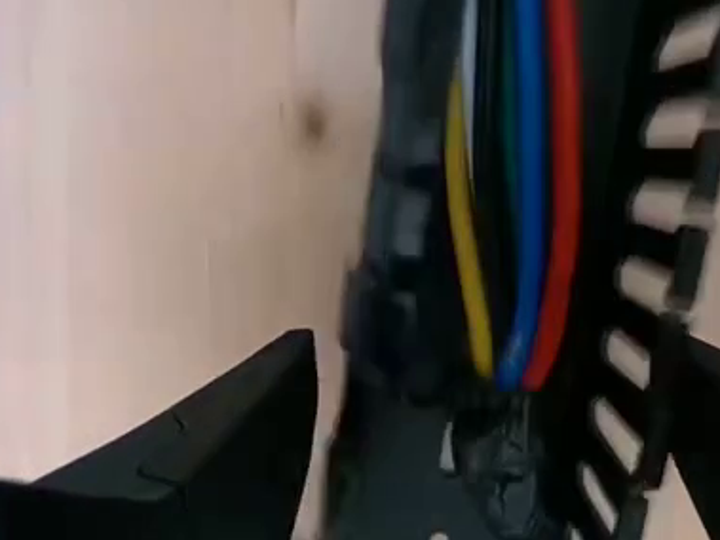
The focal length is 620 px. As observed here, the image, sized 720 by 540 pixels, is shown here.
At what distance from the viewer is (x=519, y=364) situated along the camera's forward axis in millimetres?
116

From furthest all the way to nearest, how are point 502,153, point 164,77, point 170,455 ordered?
point 164,77 > point 502,153 > point 170,455

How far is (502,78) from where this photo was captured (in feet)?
0.350

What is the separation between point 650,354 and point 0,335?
0.435 feet

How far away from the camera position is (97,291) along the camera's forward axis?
139mm

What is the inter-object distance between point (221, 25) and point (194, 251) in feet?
0.153

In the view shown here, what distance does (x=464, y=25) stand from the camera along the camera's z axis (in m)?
0.104

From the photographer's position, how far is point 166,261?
137 millimetres

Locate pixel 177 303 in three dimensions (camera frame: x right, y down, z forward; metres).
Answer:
(-0.039, 0.007, 0.138)

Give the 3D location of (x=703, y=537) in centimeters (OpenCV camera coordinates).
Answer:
(8.4, 6.5, 14.2)

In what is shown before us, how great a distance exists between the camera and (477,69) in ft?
0.348

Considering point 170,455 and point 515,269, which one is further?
point 515,269

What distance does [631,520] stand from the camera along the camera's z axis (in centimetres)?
9.8

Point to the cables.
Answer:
(517, 153)

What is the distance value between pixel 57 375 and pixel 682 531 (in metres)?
0.149

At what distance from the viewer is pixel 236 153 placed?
0.430ft

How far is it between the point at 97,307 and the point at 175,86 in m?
0.050

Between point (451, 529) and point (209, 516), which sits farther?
point (451, 529)
